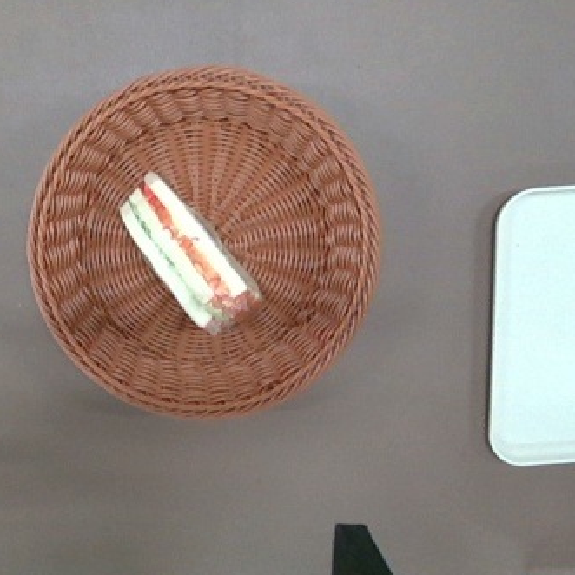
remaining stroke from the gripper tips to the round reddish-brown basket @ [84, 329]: 43 cm
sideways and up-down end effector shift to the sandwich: 1 cm right, 4 cm up
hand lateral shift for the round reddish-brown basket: 8 cm left
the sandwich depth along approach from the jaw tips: 37 cm
